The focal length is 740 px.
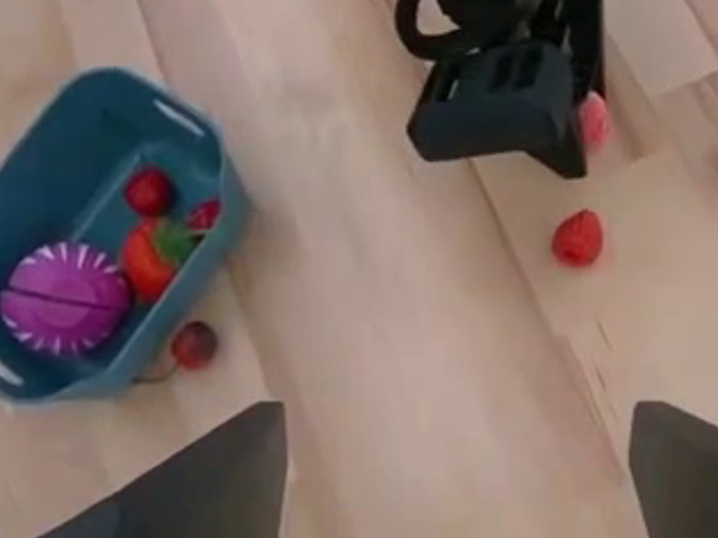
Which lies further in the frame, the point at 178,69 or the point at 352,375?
the point at 178,69

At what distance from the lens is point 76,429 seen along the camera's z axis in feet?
1.266

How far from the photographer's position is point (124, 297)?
37.3 cm

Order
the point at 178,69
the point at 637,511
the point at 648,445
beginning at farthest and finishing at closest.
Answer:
the point at 178,69 → the point at 637,511 → the point at 648,445

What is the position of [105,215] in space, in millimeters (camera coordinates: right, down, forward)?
(-137, -29, 414)

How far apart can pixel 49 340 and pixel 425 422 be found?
183mm

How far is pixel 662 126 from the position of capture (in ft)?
1.192

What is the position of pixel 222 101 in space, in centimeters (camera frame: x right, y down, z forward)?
(-7.6, -9.4, 42.4)

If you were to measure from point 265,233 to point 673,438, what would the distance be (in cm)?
31.9

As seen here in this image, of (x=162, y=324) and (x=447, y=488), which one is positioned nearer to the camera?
(x=447, y=488)

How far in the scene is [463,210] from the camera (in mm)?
373

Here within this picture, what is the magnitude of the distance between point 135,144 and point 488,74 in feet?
0.759

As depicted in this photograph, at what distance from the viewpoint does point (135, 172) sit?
417 millimetres

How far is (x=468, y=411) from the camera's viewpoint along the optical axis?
1.128 feet

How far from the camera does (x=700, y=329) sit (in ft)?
1.086

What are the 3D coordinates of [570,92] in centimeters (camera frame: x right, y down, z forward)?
(7.2, -6.0, 24.8)

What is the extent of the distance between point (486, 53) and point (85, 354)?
0.250 metres

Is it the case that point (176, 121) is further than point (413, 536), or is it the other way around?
point (176, 121)

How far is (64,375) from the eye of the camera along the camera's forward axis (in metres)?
0.384

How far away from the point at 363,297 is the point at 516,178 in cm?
9.8

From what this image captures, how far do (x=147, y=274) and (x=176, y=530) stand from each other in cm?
30.9

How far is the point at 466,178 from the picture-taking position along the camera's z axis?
1.240ft

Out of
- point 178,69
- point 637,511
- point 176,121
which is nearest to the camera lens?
point 637,511
